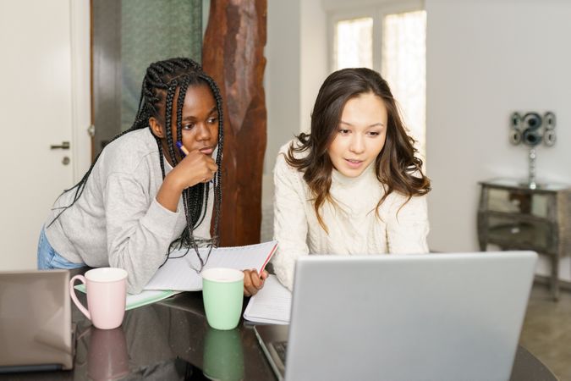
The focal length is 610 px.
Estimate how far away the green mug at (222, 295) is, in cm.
100.8
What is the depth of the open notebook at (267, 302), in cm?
110.9
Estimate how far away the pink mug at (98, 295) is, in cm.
99.2
